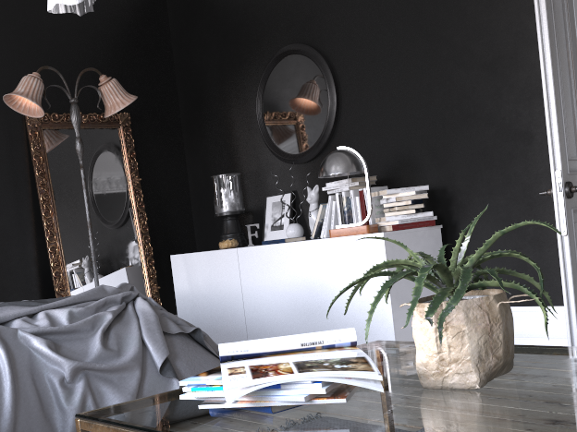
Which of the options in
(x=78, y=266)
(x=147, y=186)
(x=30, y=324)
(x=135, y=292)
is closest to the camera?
(x=30, y=324)

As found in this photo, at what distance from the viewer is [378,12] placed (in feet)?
19.3

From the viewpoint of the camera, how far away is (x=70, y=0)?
9.73ft

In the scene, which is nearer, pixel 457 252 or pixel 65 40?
pixel 457 252

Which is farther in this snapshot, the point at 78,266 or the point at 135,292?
the point at 78,266

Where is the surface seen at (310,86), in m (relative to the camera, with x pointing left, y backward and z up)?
(-0.16, -6.39, 0.98)

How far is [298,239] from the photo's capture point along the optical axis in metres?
5.87

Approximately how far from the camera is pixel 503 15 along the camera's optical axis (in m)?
5.16

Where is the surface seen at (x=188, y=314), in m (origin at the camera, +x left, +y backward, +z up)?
(0.84, -6.76, -0.82)

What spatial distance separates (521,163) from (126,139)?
141 inches

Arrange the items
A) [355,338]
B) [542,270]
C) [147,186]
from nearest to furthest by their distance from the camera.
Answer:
[355,338], [542,270], [147,186]

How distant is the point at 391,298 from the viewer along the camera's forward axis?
510 centimetres

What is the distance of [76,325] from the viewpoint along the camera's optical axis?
3924 millimetres

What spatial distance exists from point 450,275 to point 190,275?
16.4ft

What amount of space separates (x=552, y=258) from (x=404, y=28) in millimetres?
1851

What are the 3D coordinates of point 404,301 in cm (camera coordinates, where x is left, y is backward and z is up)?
(-72, -518, -54)

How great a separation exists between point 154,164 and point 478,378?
6.05 meters

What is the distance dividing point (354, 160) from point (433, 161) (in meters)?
0.59

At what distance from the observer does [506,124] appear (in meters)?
5.19

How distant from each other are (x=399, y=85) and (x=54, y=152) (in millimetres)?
2919

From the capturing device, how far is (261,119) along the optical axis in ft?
22.4

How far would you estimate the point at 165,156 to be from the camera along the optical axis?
7599mm
